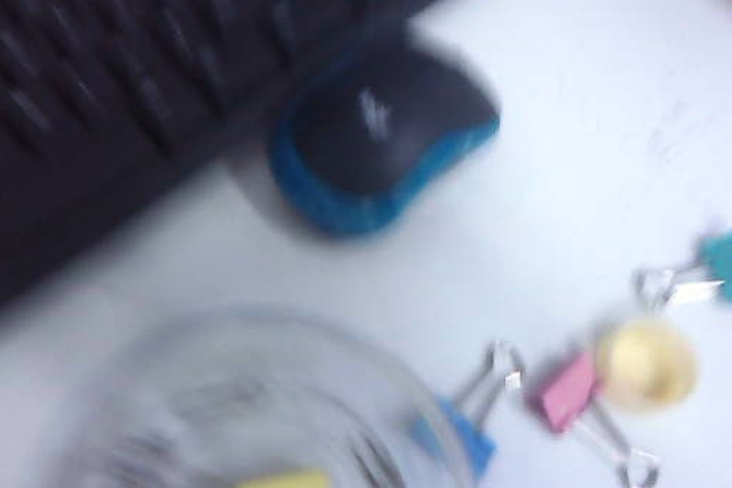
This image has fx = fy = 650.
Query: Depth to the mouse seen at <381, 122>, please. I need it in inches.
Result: 8 in
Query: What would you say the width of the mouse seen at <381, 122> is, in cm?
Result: 6 cm
